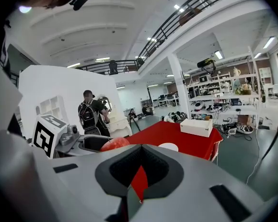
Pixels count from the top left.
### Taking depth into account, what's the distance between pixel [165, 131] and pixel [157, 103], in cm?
Around 568.9 cm.

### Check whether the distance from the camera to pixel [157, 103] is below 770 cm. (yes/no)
Yes.

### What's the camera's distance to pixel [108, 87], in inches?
Around 85.2 in.

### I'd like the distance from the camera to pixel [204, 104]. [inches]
Around 73.8 in.

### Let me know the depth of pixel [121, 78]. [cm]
Around 365.6 cm.

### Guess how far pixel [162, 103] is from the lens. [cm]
Around 633.6 cm.

